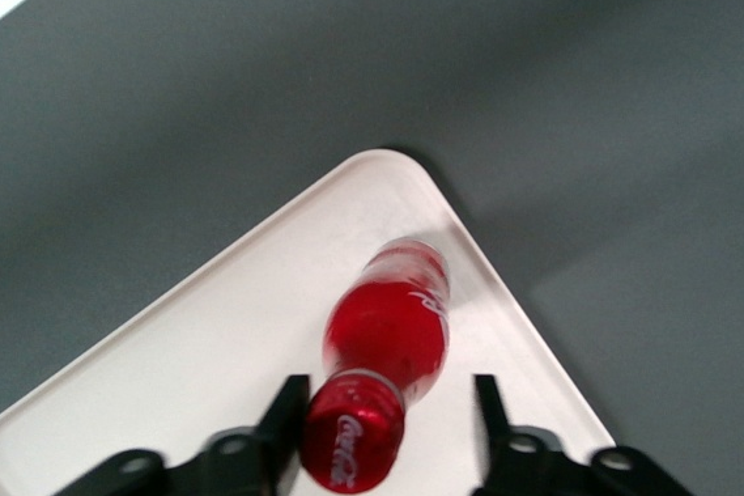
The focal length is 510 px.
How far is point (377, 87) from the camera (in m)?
0.292
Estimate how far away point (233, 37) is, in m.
0.290
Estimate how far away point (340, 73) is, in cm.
29.1
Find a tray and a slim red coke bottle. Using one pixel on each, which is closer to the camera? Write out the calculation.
Tray: at (194, 369), depth ≈ 31.9 cm
Slim red coke bottle: at (386, 338), depth ≈ 17.5 cm
Depths: 17.5 < 31.9
Closer: slim red coke bottle
